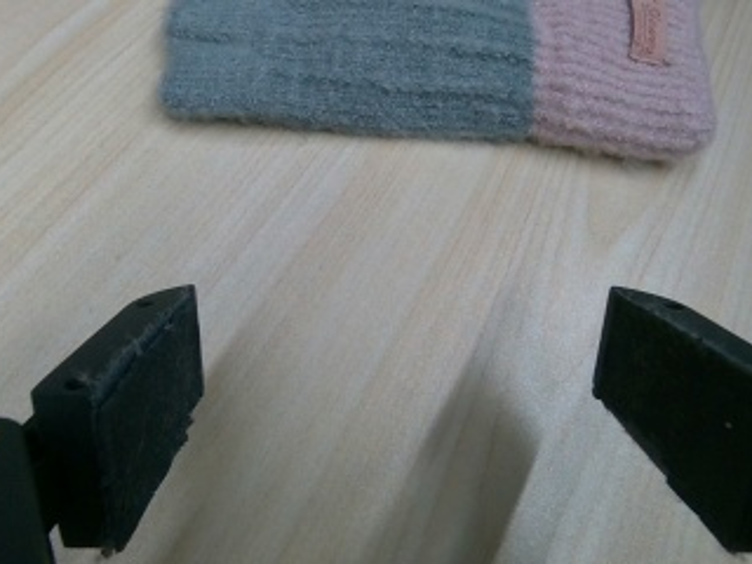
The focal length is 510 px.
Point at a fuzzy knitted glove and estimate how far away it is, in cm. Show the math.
Pixel: (452, 69)
Opposite edges: (163, 79), (708, 79)
Size in pixels = 708 − 163 = 545 px
True size ≈ 15.2 cm
Distance = focal length × true size / size in pixels = 510 × 15.2 / 545 = 14.2 cm
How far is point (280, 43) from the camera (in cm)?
13.9
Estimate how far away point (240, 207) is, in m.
0.128
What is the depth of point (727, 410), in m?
0.067
